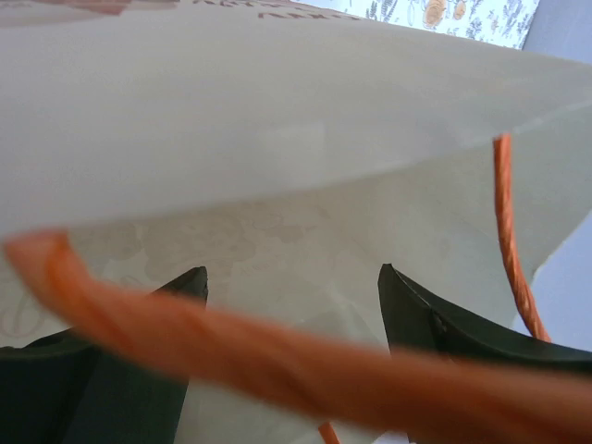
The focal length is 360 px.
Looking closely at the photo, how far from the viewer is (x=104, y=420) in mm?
71

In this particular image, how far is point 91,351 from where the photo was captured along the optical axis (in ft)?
0.218

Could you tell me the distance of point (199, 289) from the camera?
0.136 metres

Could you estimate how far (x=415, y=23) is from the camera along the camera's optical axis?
0.365 meters

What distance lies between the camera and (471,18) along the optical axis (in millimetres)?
400

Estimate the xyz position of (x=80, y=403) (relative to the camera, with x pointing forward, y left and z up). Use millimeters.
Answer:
(63, 37, -31)

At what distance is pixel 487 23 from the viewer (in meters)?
0.417

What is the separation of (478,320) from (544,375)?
4.2 cm

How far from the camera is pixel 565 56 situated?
461 millimetres

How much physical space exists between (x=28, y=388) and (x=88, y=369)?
1.2 cm

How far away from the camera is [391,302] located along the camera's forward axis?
12.8cm

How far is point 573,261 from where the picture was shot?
536 mm

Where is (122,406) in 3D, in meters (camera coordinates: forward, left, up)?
(0.077, 0.037, -0.038)

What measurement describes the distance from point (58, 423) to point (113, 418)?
0.014m

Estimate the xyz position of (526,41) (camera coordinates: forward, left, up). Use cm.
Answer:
(48.1, -30.8, 24.7)
